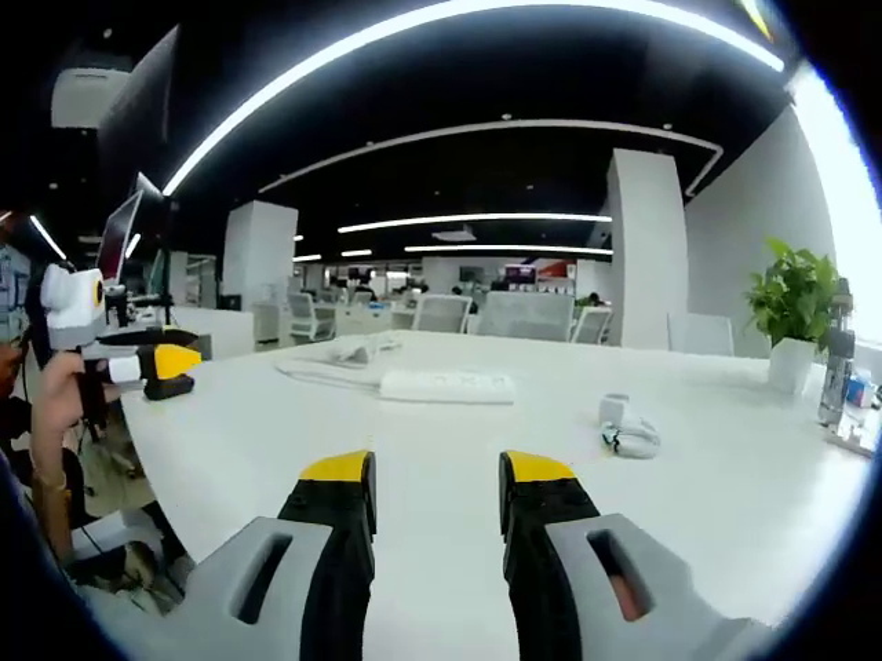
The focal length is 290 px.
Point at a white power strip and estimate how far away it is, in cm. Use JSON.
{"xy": [400, 384], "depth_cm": 42.3}
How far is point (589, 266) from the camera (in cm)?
415.3
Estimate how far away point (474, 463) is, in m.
0.245
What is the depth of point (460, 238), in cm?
452.6
